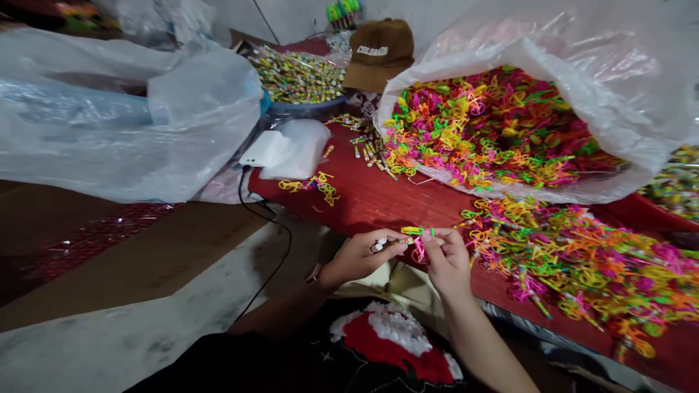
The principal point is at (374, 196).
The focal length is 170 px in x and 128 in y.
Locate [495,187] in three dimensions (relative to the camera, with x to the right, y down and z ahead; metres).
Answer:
(0.333, -0.034, 0.470)

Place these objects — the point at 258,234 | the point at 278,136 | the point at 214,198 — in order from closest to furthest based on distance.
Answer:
the point at 214,198
the point at 278,136
the point at 258,234

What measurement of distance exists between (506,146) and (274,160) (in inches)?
26.00

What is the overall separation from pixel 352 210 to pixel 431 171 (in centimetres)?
26.2

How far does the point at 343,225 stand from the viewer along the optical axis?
0.401m

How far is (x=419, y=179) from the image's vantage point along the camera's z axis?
1.650 ft

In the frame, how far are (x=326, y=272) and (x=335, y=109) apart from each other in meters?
0.614

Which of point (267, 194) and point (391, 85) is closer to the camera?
point (391, 85)

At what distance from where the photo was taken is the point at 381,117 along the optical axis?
419 millimetres

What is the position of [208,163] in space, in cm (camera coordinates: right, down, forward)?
(-34.8, -9.1, 35.8)

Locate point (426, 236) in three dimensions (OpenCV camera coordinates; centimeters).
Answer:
(8.2, 8.3, 26.9)

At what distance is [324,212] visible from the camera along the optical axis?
16.17 inches

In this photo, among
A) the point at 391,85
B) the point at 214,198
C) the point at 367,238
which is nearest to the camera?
the point at 367,238

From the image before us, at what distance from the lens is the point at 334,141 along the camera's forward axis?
0.541 metres

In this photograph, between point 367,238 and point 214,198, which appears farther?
point 214,198

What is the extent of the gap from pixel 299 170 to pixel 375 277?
1.345ft

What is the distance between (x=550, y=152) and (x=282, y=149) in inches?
27.23

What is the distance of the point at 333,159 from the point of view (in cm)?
49.4

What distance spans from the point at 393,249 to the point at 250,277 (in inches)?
36.95

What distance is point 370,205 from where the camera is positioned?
0.428 meters

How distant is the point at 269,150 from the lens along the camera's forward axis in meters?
0.450

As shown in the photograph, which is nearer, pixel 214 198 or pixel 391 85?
pixel 391 85

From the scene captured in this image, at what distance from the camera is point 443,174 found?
0.479 m
